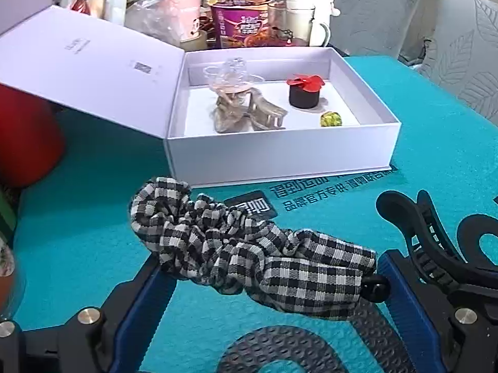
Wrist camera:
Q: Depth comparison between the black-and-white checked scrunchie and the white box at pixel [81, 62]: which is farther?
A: the white box
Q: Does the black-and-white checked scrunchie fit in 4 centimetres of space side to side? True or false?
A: true
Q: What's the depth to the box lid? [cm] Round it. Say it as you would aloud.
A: twenty-eight centimetres
